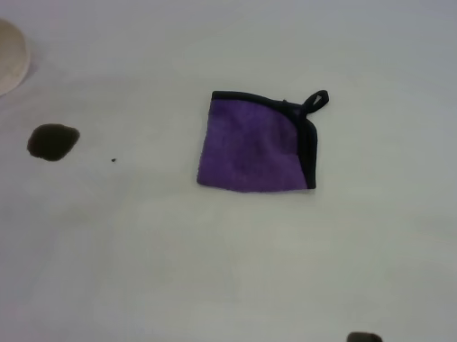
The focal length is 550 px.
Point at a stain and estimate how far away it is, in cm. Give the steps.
Pixel: (54, 140)
Endpoints: (31, 135), (72, 148)
Size in the image = sqrt((72 - 31)^2 + (148 - 135)^2) = 43 px
Physical size: about 4.7 cm
Distance from the camera = focal length * physical size / size in the image = 550 * 4.7 / 43 = 60.1 cm
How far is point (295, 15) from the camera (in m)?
0.700
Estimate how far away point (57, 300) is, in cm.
49.0
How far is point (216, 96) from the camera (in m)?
0.597
